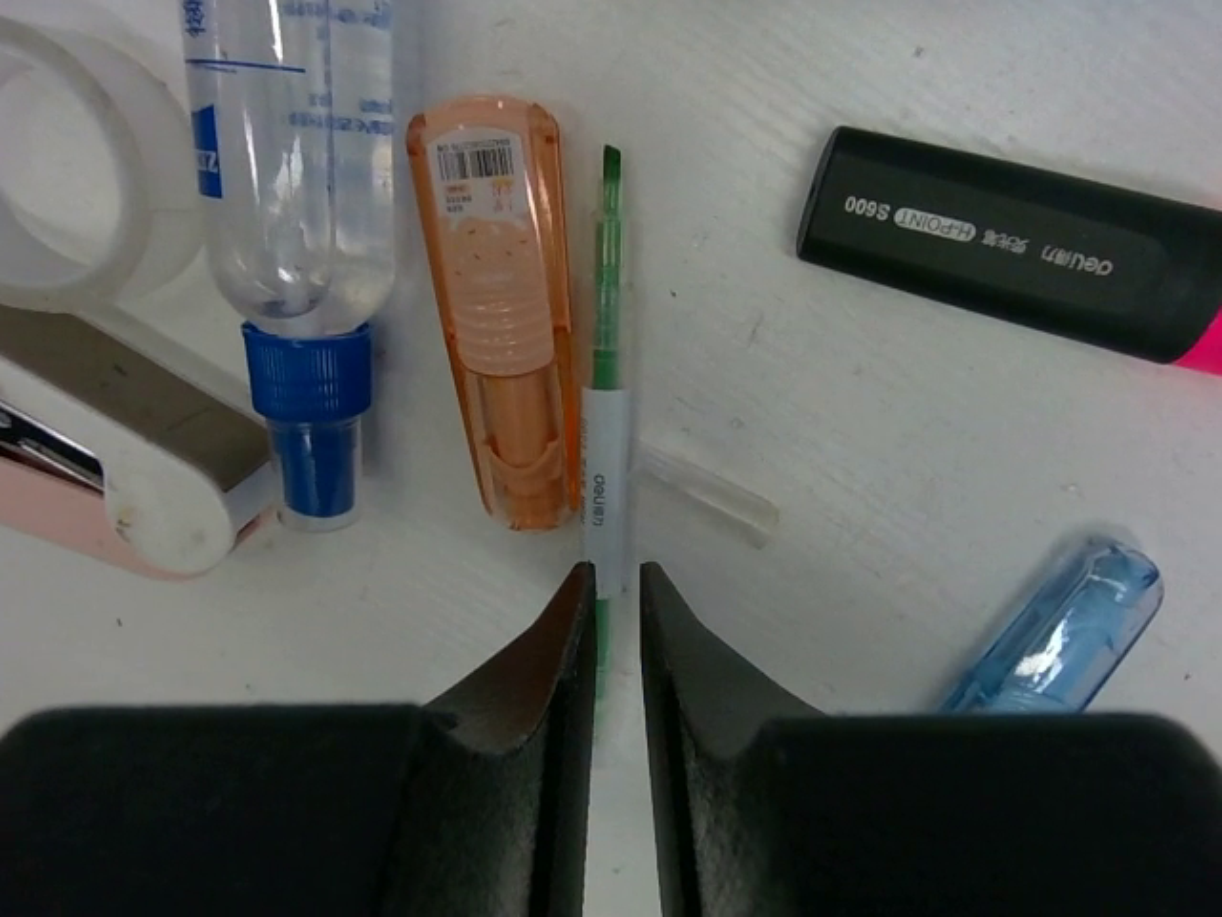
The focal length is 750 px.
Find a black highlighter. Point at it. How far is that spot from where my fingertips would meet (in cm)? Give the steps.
Where the fingertips would meet: at (619, 560), depth ~ 14.9 cm
Black highlighter: at (1079, 258), depth ~ 12.9 cm
Forward = object depth - fingertip depth = 12.9 - 14.9 = -2.0 cm
Right of the fingertips ~ 8.0 cm
Down from the fingertips ~ -5.5 cm
Distance = sqrt(forward**2 + right**2 + down**2) = sqrt((-2.0)**2 + 8.0**2 + (-5.5)**2) = 9.9 cm
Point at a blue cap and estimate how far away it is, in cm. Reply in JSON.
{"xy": [312, 383], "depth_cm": 13.6}
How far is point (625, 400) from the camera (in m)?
0.15
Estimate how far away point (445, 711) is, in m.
0.08
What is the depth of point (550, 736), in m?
0.07
